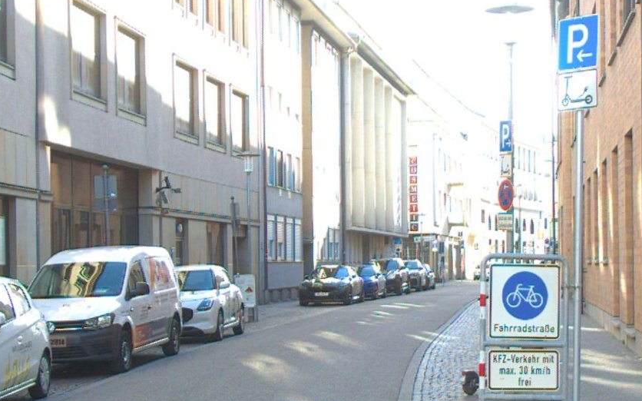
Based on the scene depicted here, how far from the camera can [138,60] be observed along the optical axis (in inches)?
1281

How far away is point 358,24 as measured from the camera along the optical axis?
68382 millimetres

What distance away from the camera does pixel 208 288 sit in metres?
25.2

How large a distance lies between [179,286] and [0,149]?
4486mm

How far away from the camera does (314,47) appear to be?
55063 millimetres

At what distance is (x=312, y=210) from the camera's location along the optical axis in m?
54.5

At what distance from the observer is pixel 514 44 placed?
55.6 ft

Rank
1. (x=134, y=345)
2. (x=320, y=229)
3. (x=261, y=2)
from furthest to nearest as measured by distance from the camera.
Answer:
(x=320, y=229), (x=261, y=2), (x=134, y=345)

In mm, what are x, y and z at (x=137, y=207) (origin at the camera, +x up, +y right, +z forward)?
(-176, -4837, 33002)

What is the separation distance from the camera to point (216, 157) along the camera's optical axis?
39.5 metres

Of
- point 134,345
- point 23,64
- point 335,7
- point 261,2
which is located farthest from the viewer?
point 335,7

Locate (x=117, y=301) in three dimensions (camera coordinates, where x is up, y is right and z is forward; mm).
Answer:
(-1414, -2986, 18216)

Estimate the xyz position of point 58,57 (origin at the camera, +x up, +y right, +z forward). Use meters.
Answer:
(2.83, -5.49, 26.37)

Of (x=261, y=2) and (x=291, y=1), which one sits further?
(x=291, y=1)

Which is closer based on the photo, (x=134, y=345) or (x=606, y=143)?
(x=134, y=345)

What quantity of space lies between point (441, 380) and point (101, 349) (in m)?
4.92

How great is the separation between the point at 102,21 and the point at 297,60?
22.6m

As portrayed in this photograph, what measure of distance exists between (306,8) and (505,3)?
3619 centimetres

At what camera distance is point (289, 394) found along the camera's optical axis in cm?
1445

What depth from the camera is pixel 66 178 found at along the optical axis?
28.0 metres

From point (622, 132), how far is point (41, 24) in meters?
11.9

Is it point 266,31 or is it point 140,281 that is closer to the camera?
point 140,281

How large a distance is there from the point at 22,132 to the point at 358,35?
38568 mm
